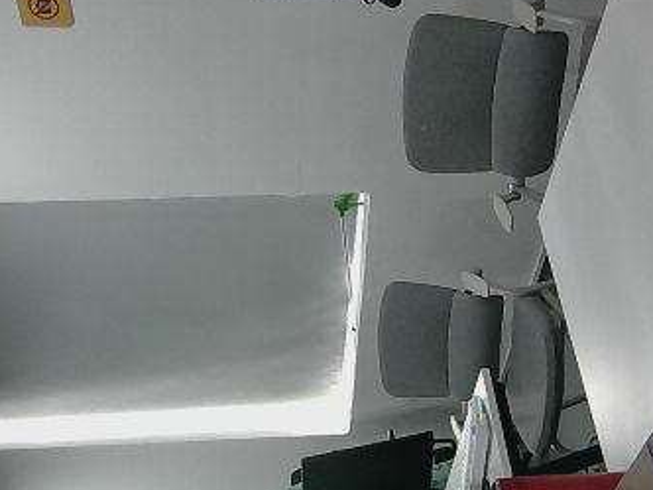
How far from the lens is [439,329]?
10.299ft

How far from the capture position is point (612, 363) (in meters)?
1.414

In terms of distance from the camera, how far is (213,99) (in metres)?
3.069

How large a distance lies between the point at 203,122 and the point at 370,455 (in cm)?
146.2

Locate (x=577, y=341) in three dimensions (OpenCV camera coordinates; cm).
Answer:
(44.0, 16.9, 157.4)

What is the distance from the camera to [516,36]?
7.731ft

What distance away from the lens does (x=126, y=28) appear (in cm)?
284.1

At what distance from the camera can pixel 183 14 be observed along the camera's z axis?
2.821m

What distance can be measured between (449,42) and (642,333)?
131.8cm

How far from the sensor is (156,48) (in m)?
2.902

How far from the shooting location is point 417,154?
2575mm

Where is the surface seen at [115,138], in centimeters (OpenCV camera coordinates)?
(-72.2, -36.2, 315.8)

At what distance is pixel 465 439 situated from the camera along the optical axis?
242.8 centimetres

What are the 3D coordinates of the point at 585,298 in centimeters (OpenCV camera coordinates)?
(44.0, 9.0, 152.8)

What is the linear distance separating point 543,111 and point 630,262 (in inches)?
45.42
